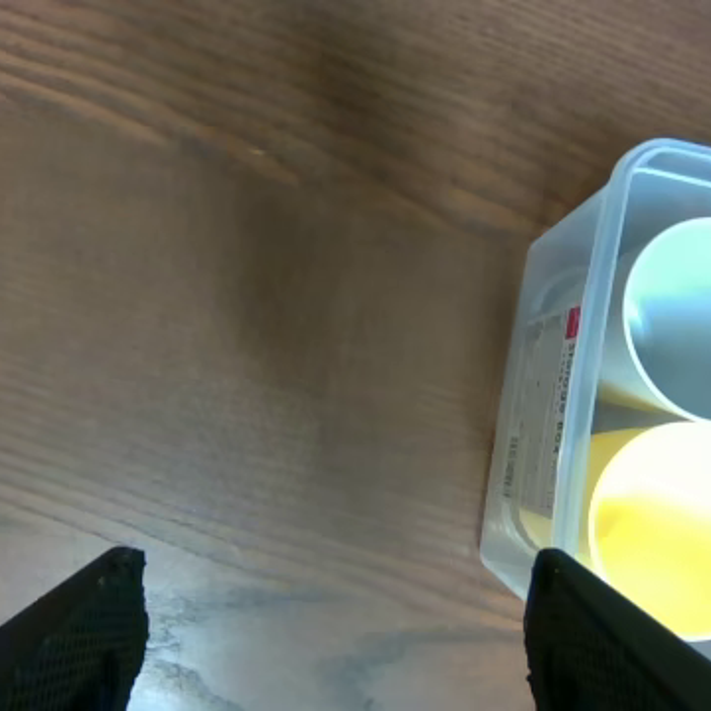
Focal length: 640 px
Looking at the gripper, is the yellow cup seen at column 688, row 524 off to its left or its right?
Right.
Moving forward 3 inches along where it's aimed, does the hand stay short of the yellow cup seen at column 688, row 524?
yes
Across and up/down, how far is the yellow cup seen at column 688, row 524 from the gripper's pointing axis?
5.5 inches right, 3.6 inches down.
